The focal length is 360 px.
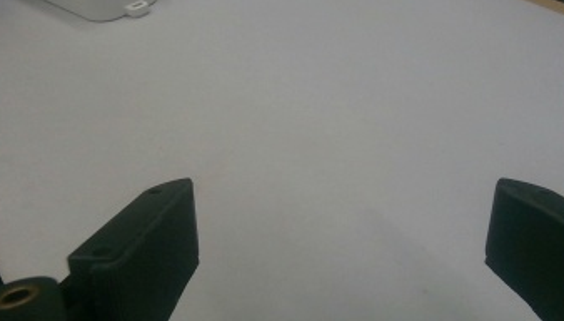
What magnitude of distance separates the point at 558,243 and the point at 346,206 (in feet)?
0.380

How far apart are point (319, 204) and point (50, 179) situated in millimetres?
139

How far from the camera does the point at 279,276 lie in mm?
156

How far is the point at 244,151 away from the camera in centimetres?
21.0

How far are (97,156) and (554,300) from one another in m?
0.208

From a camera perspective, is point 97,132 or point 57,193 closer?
point 57,193

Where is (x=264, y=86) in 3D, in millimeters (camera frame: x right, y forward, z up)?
(-12, 256, 51)

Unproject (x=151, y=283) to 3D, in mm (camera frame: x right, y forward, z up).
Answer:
(-26, 72, -24)

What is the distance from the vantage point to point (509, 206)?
3.29 inches

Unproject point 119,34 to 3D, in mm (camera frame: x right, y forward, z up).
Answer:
(-129, 299, 100)

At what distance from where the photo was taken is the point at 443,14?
35.1cm

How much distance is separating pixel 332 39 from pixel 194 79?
123 millimetres

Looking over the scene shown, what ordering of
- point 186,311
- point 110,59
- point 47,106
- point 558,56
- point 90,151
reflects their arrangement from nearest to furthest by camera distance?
1. point 186,311
2. point 90,151
3. point 47,106
4. point 110,59
5. point 558,56

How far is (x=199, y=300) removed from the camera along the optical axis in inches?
5.83

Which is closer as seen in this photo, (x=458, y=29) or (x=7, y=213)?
(x=7, y=213)

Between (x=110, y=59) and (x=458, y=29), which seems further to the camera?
(x=458, y=29)

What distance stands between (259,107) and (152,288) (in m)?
0.177

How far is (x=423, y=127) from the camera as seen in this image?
0.753ft

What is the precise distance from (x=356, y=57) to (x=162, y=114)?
155 mm

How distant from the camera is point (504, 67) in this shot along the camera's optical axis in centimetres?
28.6

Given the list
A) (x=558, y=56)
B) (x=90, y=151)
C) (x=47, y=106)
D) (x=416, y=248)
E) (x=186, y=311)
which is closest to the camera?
(x=186, y=311)

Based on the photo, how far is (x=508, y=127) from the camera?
233mm

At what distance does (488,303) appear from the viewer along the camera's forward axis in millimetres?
149
